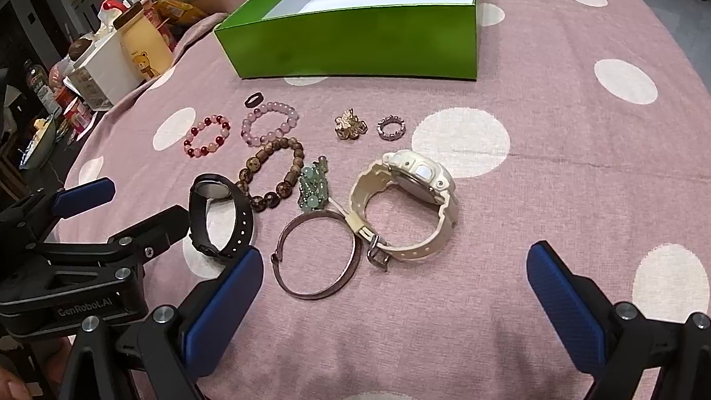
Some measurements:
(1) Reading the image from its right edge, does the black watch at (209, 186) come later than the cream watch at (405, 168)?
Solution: yes
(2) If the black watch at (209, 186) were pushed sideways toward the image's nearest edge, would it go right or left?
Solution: left
